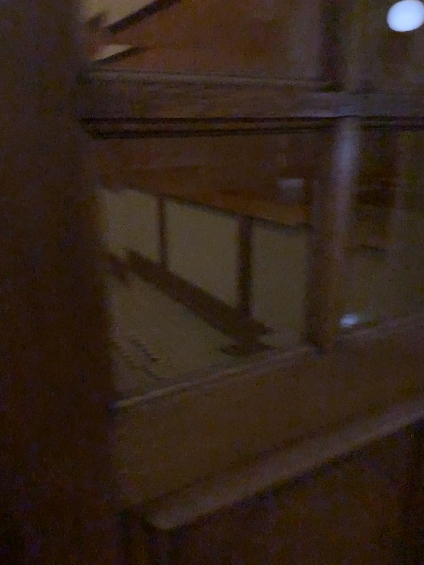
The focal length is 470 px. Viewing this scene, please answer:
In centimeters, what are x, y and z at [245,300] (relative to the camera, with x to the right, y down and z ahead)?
(21, 15, 292)

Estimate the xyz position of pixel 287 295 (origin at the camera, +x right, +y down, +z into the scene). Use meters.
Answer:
(0.41, 0.11, 2.55)

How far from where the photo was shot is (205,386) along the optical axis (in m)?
0.64

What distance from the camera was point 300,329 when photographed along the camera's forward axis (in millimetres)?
765

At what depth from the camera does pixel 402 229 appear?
0.64m

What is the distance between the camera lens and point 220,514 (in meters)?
0.77

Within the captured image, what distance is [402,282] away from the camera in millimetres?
655

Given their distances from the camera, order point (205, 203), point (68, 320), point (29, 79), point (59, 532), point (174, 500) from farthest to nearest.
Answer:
point (205, 203) > point (174, 500) > point (59, 532) > point (68, 320) > point (29, 79)

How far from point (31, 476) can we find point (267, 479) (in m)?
0.36

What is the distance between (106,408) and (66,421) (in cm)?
5

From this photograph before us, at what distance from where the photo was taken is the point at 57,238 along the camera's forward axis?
467 millimetres

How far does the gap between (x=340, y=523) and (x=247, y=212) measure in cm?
194

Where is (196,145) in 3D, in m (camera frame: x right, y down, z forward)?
(-0.10, -0.85, 3.06)

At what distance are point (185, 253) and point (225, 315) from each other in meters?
0.60

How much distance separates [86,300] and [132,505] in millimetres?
329

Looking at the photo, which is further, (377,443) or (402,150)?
(377,443)

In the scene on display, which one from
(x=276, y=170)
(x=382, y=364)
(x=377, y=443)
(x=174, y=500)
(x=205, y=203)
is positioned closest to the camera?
(x=174, y=500)

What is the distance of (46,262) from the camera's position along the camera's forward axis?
469mm

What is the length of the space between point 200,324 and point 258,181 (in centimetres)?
128

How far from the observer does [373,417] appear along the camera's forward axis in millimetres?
780

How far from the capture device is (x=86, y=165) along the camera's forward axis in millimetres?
444

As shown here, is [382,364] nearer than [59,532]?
No
